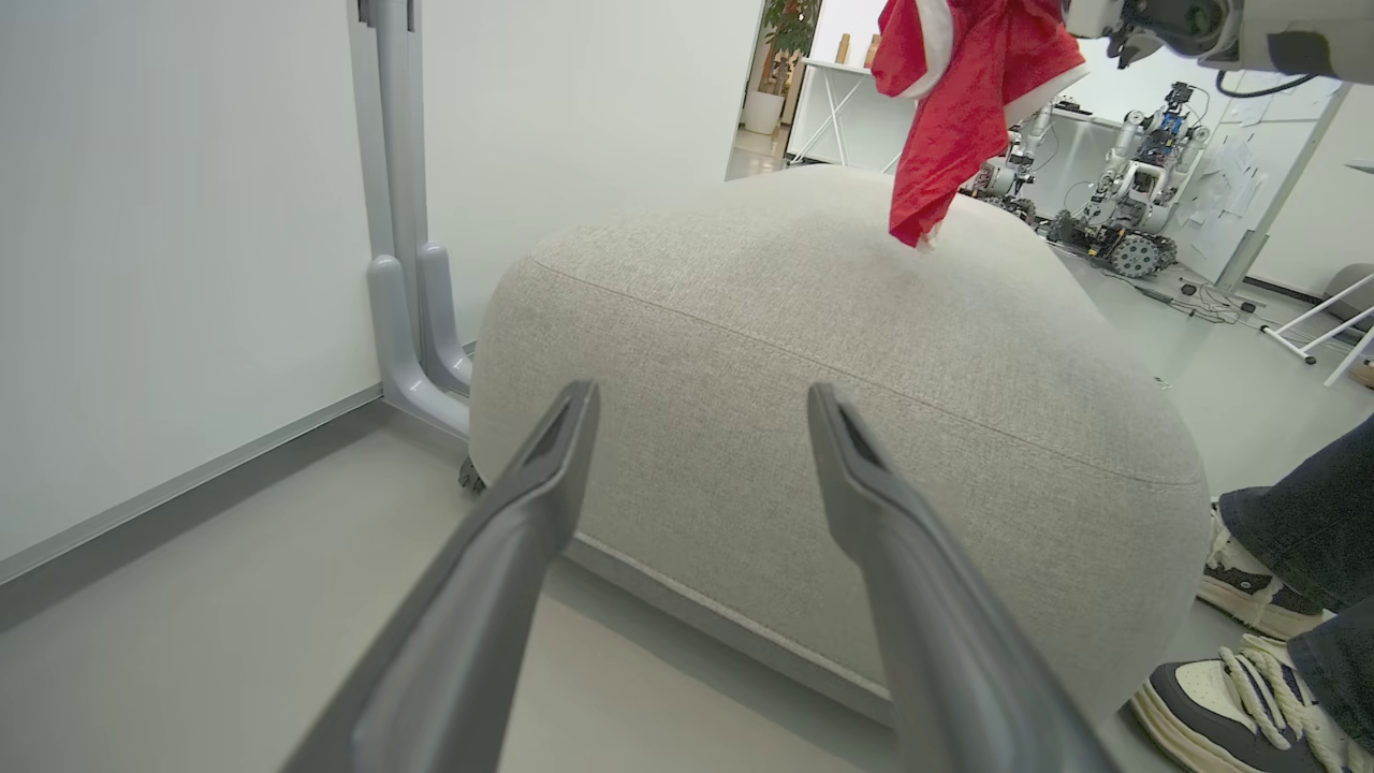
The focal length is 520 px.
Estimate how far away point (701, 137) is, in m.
1.186
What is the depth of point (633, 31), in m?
0.838
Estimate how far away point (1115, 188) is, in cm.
278.2
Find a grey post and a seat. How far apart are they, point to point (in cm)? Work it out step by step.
Grey post: at (403, 247), depth ~ 62.9 cm
Seat: at (815, 353), depth ~ 35.5 cm
Offset across the image ~ 46.4 cm
Depth offset = 62.9 - 35.5 = 27.4 cm
Straight-line distance = sqrt(offset across the image**2 + depth offset**2) = sqrt(46.4**2 + 27.4**2) = 53.9 cm
